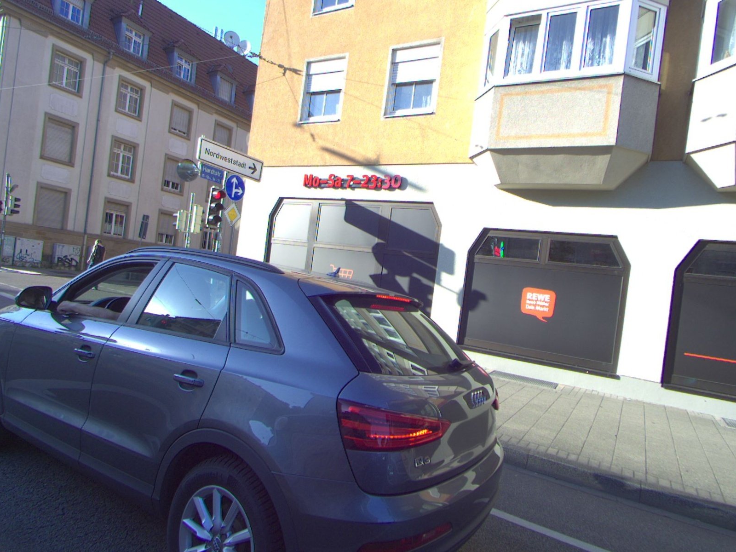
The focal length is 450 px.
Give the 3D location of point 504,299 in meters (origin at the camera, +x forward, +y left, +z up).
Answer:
(9.14, -2.75, -0.46)

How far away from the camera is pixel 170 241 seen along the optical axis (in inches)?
1171

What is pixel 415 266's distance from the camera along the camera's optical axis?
10143 mm

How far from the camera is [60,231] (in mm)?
23745

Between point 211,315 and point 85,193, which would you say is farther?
point 85,193

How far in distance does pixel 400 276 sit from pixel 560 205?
359 centimetres

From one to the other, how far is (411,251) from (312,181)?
130 inches

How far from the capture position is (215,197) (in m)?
34.9

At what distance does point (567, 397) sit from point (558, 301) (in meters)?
1.97

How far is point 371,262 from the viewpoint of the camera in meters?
10.7

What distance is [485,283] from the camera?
9329 millimetres

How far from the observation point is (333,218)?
1130 centimetres

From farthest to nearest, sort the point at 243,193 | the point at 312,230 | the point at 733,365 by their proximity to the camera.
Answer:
the point at 312,230 > the point at 243,193 > the point at 733,365

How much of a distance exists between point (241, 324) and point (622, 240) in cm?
726

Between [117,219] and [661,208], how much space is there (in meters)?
27.5

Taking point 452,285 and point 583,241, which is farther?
point 452,285

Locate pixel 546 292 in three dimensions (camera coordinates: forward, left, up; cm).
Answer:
(876, -345, -30)

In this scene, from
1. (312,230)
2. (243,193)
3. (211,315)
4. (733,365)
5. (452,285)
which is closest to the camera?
(211,315)

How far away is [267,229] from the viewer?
12321 mm

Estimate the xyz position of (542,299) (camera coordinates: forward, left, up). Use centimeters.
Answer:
(879, -338, -44)

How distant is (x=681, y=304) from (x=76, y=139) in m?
27.4

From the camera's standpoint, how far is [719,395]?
7.25 meters

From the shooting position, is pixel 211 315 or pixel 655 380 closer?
pixel 211 315
